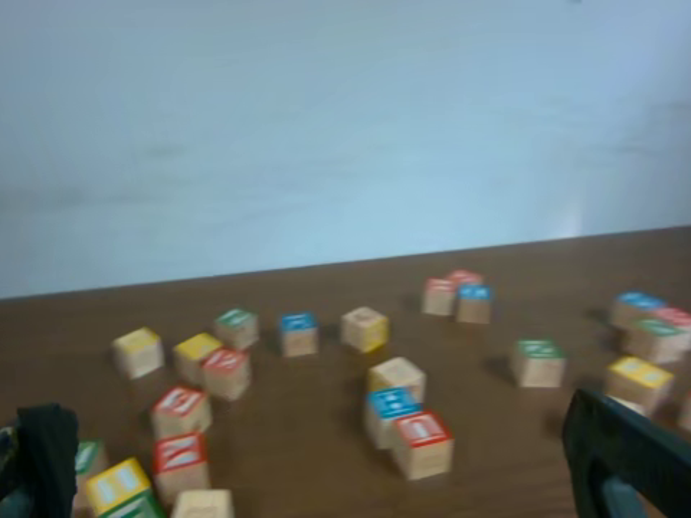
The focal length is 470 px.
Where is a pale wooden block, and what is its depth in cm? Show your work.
Pixel: (137, 346)
Edges: (115, 363), (160, 343)
Size in the image = √((160 - 115)² + (363 - 343)²) = 49 px
Real size ≈ 4.8 cm
Distance from the camera = focal length × real size / size in the image = 470 × 4.8 / 49 = 46.0 cm
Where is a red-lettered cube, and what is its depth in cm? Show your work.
Pixel: (182, 466)
Edges: (155, 473), (206, 463)
Size in the image = √((206 - 155)² + (473 - 463)²) = 52 px
Real size ≈ 3.2 cm
Distance from the camera = focal length × real size / size in the image = 470 × 3.2 / 52 = 28.9 cm
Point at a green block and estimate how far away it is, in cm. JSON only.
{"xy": [537, 347], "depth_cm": 41.0}
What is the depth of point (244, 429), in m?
0.372
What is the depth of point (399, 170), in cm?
62.5
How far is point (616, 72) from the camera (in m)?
0.628
